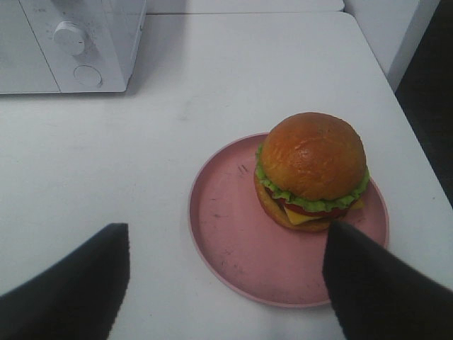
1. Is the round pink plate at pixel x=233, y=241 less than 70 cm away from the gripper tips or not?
yes
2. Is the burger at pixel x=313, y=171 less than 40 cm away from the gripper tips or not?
yes
